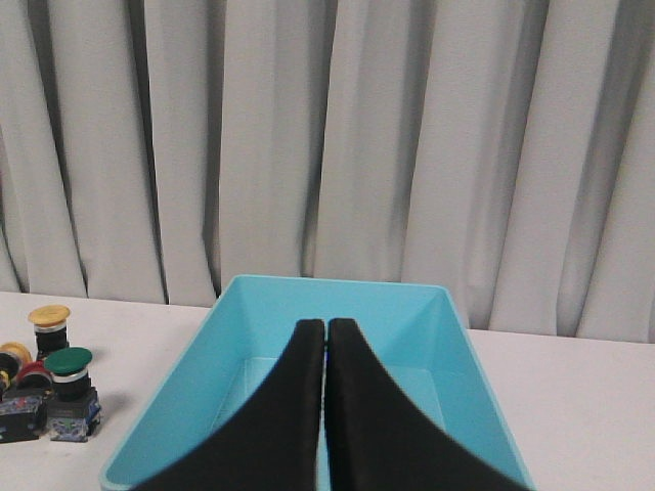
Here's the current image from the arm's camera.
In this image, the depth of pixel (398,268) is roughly 66.7 cm.
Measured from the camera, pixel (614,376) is 57.9 cm away.
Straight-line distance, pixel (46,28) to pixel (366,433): 72.0 cm.
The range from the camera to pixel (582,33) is 53.3 cm.
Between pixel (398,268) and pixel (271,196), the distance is 19.2 cm.
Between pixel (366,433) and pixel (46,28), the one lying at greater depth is pixel (46,28).
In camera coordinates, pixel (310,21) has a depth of 57.2 cm.
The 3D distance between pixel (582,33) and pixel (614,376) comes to 38.1 cm.
